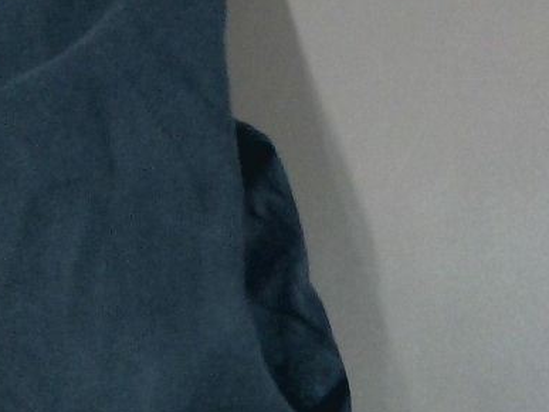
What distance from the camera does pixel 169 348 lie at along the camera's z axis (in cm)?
16.3

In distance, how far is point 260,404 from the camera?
15.0 centimetres

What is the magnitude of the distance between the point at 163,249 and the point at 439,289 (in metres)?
0.076

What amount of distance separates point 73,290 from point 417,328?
0.093 m

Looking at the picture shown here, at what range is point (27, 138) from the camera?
0.181m

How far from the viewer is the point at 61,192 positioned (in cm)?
17.7

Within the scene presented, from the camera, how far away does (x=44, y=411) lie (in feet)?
0.545

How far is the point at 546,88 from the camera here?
0.188 metres

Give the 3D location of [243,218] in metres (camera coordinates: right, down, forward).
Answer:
(-0.008, 0.003, 0.167)

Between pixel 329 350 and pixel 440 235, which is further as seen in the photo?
pixel 440 235

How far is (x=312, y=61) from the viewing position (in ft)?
0.646

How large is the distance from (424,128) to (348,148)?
0.89 inches

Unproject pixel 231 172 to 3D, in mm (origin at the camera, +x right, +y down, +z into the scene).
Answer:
(-11, -8, 168)

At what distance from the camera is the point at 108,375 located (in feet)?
0.543

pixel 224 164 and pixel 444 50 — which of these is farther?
pixel 444 50

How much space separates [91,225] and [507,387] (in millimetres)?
120

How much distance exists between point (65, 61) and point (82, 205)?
4.0 centimetres

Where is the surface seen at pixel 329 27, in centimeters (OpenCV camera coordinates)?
(1.6, -5.2, 19.8)

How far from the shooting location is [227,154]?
17.0cm

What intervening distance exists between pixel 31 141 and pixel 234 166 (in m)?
0.057

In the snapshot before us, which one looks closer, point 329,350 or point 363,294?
point 329,350
